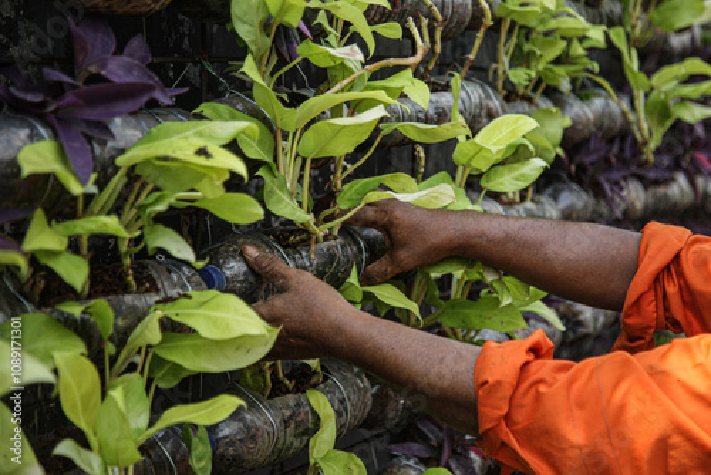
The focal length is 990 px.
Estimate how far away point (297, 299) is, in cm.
123.1
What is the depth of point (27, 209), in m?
1.048
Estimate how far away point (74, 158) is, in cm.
103.1
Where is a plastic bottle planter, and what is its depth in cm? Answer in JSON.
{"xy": [297, 256], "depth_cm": 131.8}
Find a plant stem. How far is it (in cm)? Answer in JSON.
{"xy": [387, 61], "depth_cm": 129.0}
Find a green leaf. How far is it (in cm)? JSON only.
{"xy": [186, 155], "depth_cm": 103.2}
